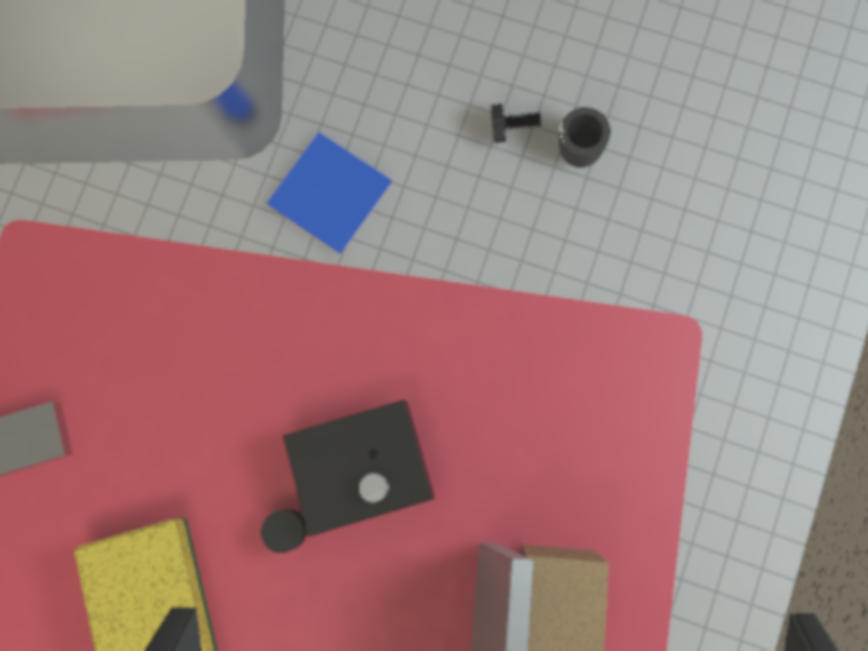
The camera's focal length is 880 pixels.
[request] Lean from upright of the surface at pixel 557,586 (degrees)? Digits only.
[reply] 90
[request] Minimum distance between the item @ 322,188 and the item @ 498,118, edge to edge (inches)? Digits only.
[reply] 3
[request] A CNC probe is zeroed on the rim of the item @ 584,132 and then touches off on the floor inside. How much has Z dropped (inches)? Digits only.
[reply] 1
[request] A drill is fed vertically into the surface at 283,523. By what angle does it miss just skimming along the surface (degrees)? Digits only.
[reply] 90
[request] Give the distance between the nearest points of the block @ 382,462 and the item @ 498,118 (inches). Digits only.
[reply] 7
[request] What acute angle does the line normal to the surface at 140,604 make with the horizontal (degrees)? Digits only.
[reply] 90
